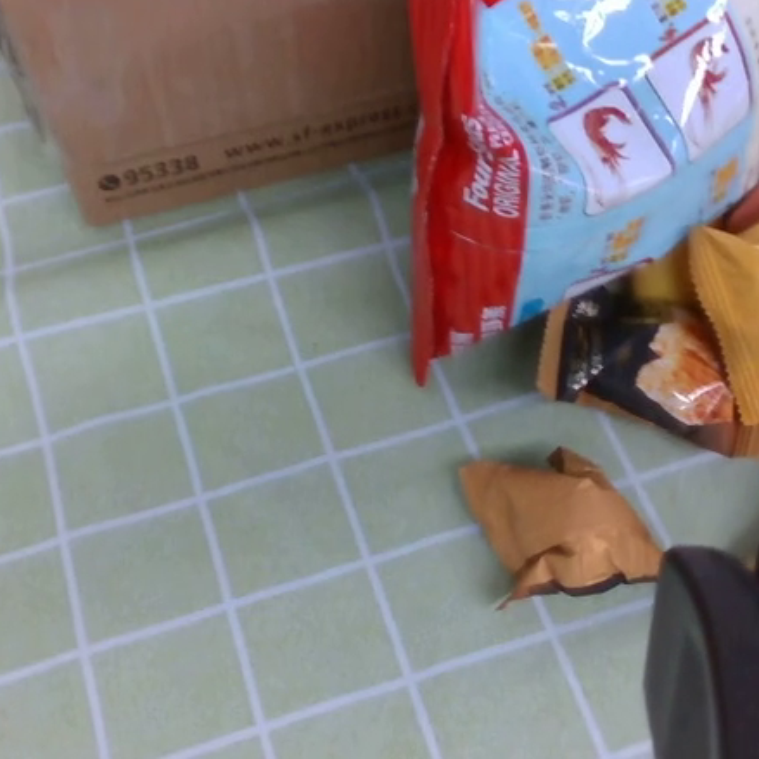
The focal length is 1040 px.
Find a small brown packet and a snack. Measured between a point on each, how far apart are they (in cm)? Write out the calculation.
Small brown packet: at (562, 529), depth ≈ 32.1 cm
Snack: at (612, 92), depth ≈ 31.1 cm
Difference across the image ≈ 13.2 cm
Depth difference = 32.1 − 31.1 = 1.0 cm
Straight-line distance = √(difference across the image² + depth difference²) = √(13.2² + 1.0²) = 13.2 cm
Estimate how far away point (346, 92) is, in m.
0.395
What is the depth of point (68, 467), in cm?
37.2
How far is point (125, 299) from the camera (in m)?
0.407
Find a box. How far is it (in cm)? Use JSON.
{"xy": [192, 66], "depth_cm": 36.1}
